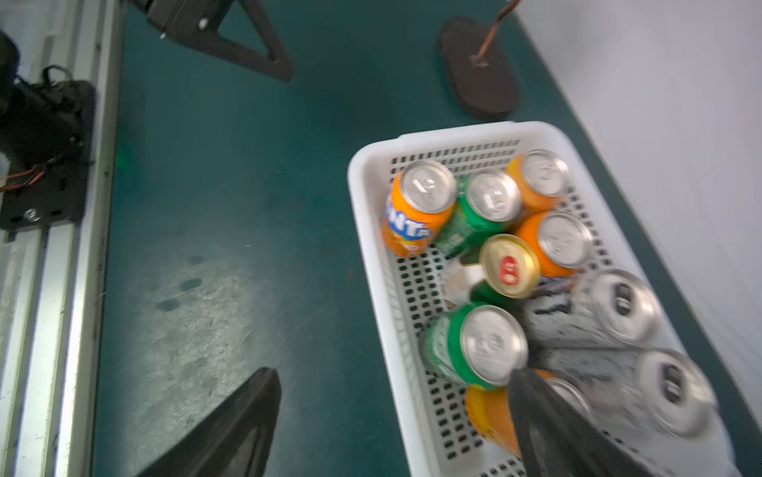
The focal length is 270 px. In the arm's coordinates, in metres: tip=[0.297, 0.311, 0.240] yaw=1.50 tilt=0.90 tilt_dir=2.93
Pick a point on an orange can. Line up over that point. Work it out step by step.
Orange can: at (416, 207)
Where the gripper would land: (354, 370)
Offset right in the image: about 0.042 m
Offset up in the image: about 0.127 m
Image right, in the arm's axes = (cos(yaw), sin(yaw)) = (cos(1.50), sin(1.50)) = (0.071, 0.997)
Image up, in the arm's axes = (-sin(yaw), cos(yaw)) = (-0.997, 0.071)
Move = offset right * image right + offset up * image up = 0.042 * (0.071, 0.997) + 0.127 * (-0.997, 0.071) = (-0.124, 0.051) m
New position = tip + move = (0.297, 0.311) + (-0.124, 0.051) = (0.173, 0.362) m
Distance to move = sqrt((-0.124)^2 + 0.051^2) = 0.134 m
Lined up to begin with (within 0.02 m)? 0.134 >= 0.02, so no
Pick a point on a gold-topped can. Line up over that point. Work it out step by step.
Gold-topped can: at (510, 265)
Where the gripper would land: (354, 370)
Offset right in the image: about 0.127 m
Offset up in the image: about 0.081 m
Image right, in the arm's axes = (cos(yaw), sin(yaw)) = (cos(1.50), sin(1.50)) = (0.071, 0.997)
Image up, in the arm's axes = (-sin(yaw), cos(yaw)) = (-0.997, 0.071)
Move = offset right * image right + offset up * image up = 0.127 * (0.071, 0.997) + 0.081 * (-0.997, 0.071) = (-0.072, 0.132) m
New position = tip + move = (0.297, 0.311) + (-0.072, 0.132) = (0.225, 0.443) m
Distance to move = sqrt((-0.072)^2 + 0.132^2) = 0.150 m
Lined up to begin with (within 0.02 m)? 0.150 >= 0.02, so no
